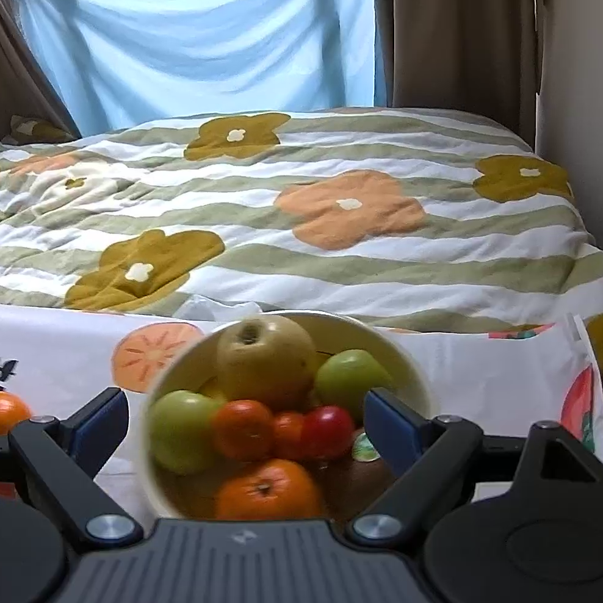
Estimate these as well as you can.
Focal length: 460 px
Query: narrower than 1.4 cm, the small red tomato @ (x=329, y=428)?
[A] Yes
[B] No
Result: [B]
